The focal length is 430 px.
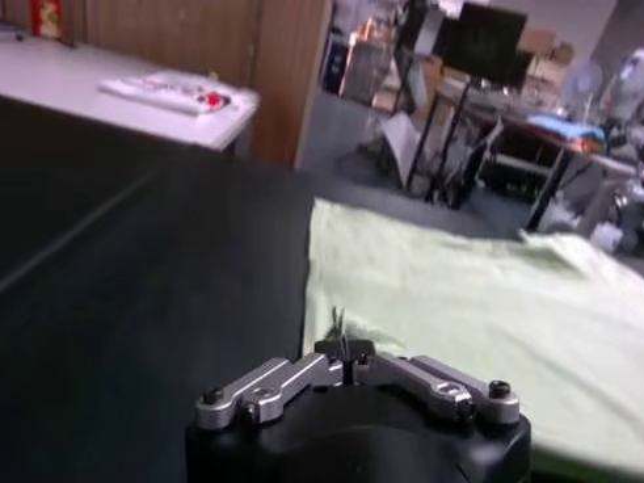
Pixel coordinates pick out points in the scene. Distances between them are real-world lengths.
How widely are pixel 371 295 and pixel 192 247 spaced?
7.13 inches

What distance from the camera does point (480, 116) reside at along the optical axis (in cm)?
221.2

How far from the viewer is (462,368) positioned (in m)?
0.355

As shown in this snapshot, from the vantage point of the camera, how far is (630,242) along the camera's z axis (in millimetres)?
2961

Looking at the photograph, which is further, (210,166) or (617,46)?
(617,46)

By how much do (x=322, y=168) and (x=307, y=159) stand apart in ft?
0.576

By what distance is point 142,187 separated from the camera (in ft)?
1.661

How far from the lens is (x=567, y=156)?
7.429 feet

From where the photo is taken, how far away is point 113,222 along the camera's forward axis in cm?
42.3

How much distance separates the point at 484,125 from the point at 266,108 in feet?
4.640

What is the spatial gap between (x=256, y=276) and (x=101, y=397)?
0.177 metres

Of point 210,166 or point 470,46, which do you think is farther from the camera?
point 470,46

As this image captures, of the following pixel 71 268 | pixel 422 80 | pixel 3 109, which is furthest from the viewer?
pixel 422 80

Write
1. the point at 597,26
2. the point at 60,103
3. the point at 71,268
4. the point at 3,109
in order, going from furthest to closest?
the point at 597,26, the point at 60,103, the point at 3,109, the point at 71,268

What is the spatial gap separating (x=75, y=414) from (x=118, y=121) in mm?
574

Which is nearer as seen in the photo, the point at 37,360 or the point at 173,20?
the point at 37,360

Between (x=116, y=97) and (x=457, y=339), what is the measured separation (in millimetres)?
745

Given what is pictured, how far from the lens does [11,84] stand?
2.376ft

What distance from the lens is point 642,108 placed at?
2.524 metres

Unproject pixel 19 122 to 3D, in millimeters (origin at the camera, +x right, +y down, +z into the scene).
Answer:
(-412, -161, 584)

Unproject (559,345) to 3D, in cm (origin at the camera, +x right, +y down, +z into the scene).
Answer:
(23.5, 10.3, 42.0)

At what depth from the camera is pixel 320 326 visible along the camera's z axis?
35.9cm

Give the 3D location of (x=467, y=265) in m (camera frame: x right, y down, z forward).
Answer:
(0.181, 0.030, 0.532)
